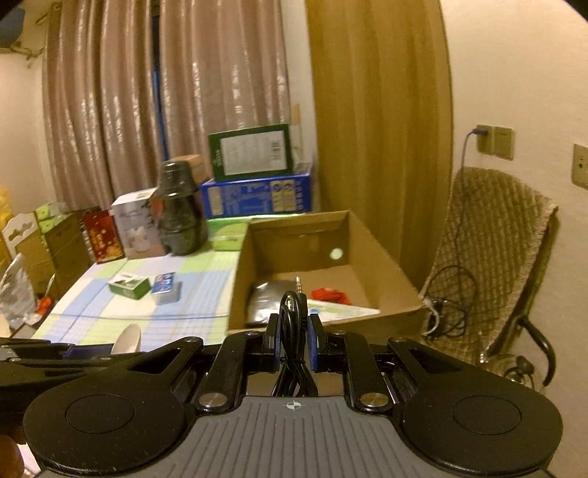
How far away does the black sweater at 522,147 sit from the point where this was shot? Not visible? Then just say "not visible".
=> not visible
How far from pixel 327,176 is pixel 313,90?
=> It comes to 26.8 cm.
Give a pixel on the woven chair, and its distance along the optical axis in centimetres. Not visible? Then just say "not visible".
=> 489,257, 60.6 cm
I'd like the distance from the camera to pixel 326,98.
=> Somewhere near 70.9 cm.
